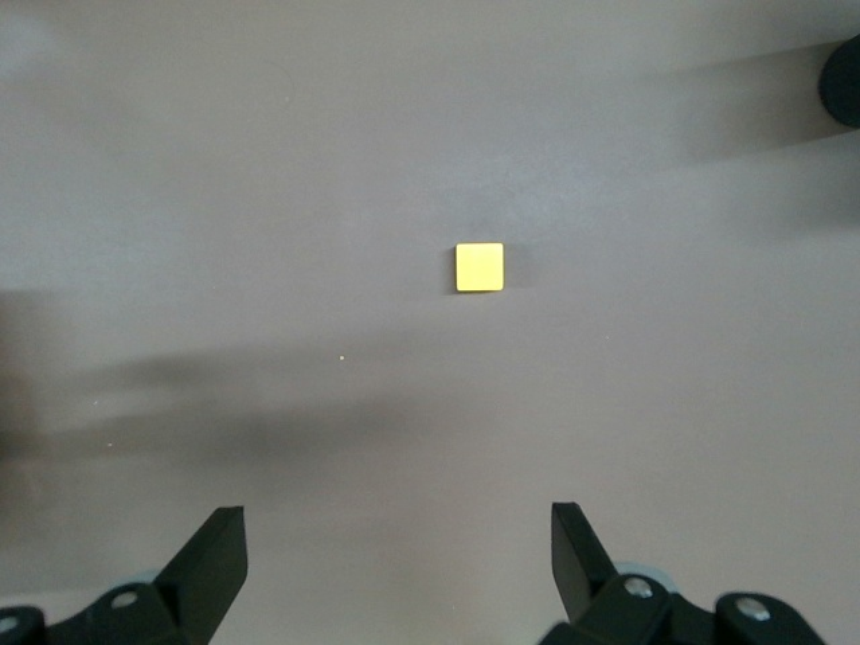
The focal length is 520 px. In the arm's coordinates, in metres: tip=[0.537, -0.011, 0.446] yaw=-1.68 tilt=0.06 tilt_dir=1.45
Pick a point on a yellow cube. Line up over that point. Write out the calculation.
Yellow cube: at (479, 258)
Spot straight below the gripper: (442, 331)
Error right in the picture ~ 0.041 m
Error up in the picture ~ 0.083 m
Picture right, in the arm's axes = (cos(yaw), sin(yaw)) = (cos(-1.68), sin(-1.68)) = (-0.109, -0.994)
Picture up, in the arm's axes = (-sin(yaw), cos(yaw)) = (0.994, -0.109)
Move = error right * picture right + error up * picture up = 0.041 * (-0.109, -0.994) + 0.083 * (0.994, -0.109) = (0.078, -0.050) m
New position = tip + move = (0.537, -0.011) + (0.078, -0.050) = (0.615, -0.061) m
Distance to move = sqrt(0.078**2 + (-0.050)**2) = 0.093 m
Already lined up (within 0.02 m)? 0.093 >= 0.02, so no
